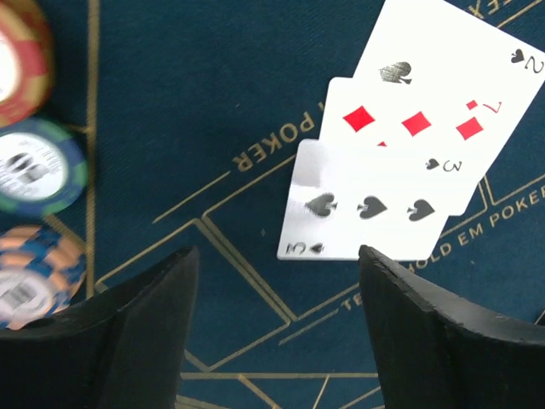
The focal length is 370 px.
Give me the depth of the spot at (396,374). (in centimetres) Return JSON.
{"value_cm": 10.4}
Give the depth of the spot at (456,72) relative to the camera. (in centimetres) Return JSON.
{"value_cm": 15.6}
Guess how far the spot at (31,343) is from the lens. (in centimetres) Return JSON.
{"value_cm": 5.0}
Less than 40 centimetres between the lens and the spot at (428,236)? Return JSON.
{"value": true}
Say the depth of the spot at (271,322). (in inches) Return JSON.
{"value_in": 8.3}
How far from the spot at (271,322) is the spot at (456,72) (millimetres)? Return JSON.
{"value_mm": 157}
